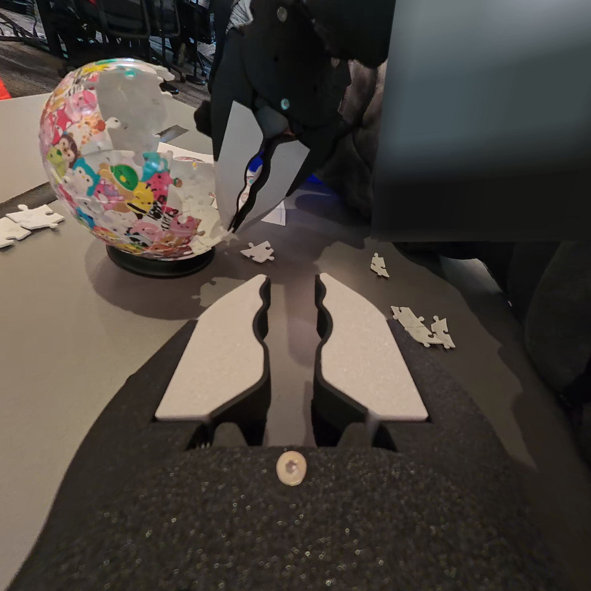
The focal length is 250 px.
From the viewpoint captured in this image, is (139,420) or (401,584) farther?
(139,420)

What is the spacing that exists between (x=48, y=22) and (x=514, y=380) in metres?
3.725

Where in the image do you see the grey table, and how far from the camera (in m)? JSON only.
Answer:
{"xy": [64, 351], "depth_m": 0.154}

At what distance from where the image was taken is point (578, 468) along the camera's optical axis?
21.7 centimetres

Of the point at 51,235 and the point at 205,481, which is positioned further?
the point at 51,235

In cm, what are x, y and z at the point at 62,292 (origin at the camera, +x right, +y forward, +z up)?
(-16.9, 17.9, 0.2)

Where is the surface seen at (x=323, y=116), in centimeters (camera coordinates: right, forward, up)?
(2.1, 18.2, 13.1)

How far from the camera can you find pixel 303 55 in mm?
161

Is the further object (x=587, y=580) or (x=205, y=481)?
(x=587, y=580)

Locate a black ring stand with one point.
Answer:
[160, 263]

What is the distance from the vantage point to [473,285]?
38.7 cm

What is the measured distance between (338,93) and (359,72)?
11.1cm

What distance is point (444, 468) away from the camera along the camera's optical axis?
0.172 feet

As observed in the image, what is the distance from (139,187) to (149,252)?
0.049 metres

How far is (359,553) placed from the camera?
3.9 centimetres

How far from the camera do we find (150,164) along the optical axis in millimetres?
138

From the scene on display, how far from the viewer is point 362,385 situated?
6.9 cm

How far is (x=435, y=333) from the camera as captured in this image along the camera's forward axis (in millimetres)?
279

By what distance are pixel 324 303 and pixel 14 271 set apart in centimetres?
22.8
